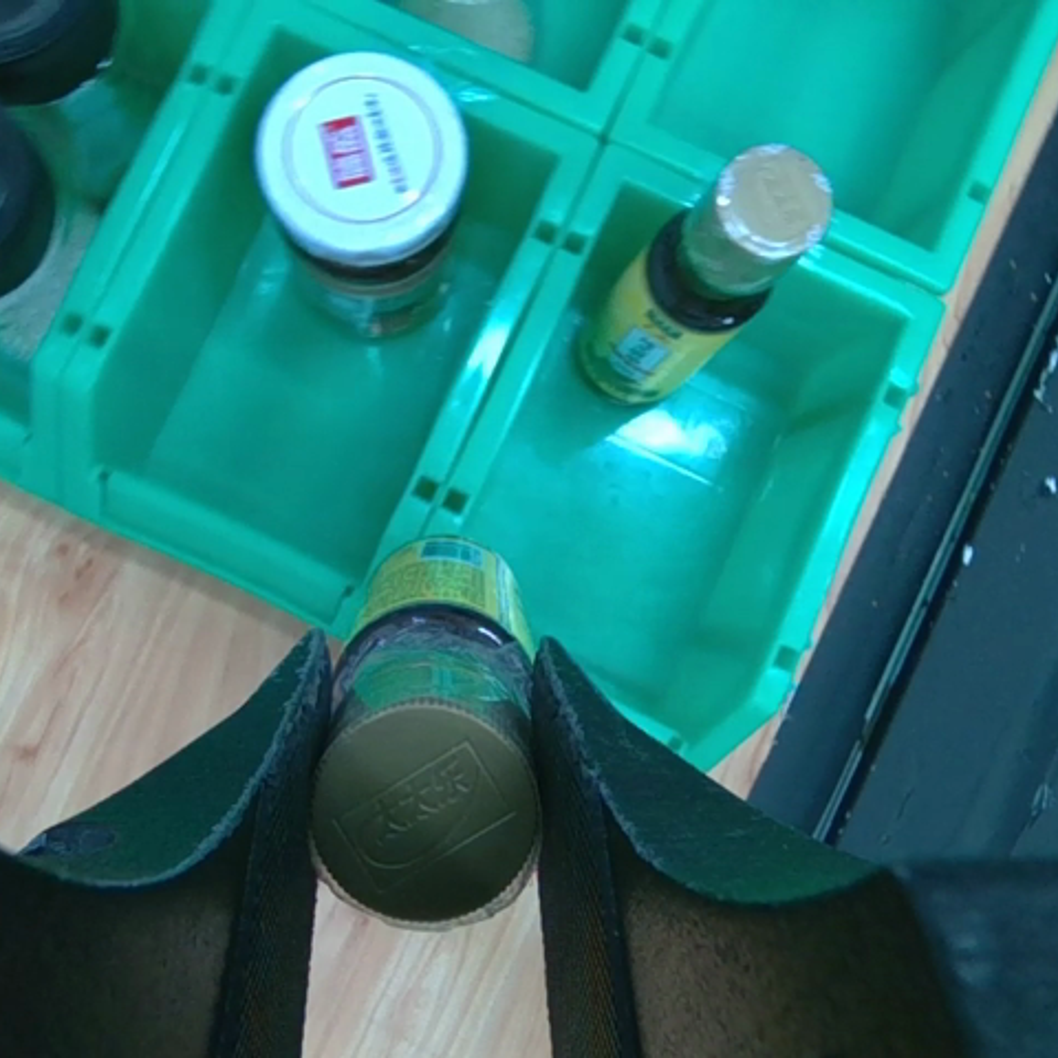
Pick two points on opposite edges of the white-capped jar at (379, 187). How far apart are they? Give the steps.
Physical size ≈ 5.9 cm
Opposite edges: (286, 234), (466, 144)
Apparent size = √((466 - 286)² + (234 - 144)²) = 201 px
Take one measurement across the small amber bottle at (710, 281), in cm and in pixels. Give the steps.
Physical size ≈ 3.3 cm
Opposite edges: (661, 231), (748, 319)
Apparent size = √((748 - 661)² + (319 - 231)²) = 124 px
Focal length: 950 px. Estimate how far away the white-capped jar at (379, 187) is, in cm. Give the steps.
Distance = focal length × physical size / apparent size = 950 × 5.9 / 201 = 27.9 cm
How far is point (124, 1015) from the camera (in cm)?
5.6
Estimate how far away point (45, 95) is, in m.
0.28
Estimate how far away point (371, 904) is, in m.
0.11
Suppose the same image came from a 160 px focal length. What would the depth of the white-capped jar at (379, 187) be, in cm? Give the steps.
Distance = focal length × physical size / apparent size = 160 × 5.9 / 201 = 4.7 cm
